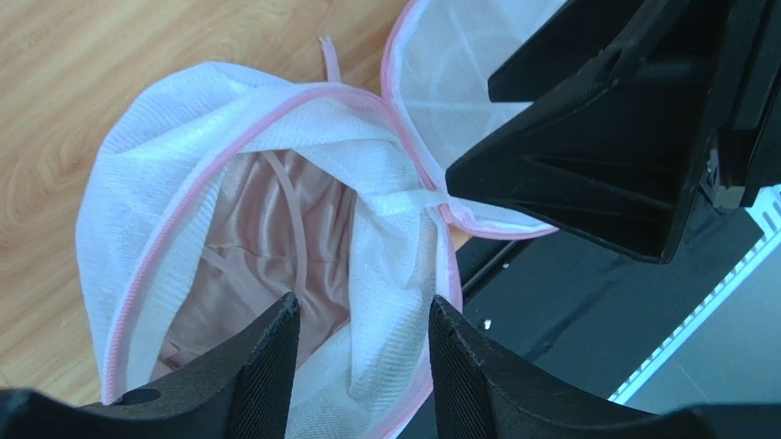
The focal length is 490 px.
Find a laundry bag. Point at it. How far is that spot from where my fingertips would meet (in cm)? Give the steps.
Where the fingertips would meet: pixel (363, 305), depth ≈ 14.9 cm
Laundry bag: pixel (267, 192), depth ≈ 24.0 cm
Ahead = object depth - fingertip depth = 24.0 - 14.9 = 9.1 cm
Right of the fingertips ≈ -4.8 cm
Down from the fingertips ≈ -4.4 cm
Distance = √(ahead² + right² + down²) = √(9.1² + (-4.8)² + (-4.4)²) = 11.2 cm
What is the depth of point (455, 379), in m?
0.104
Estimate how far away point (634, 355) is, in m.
0.319
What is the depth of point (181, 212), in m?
0.167
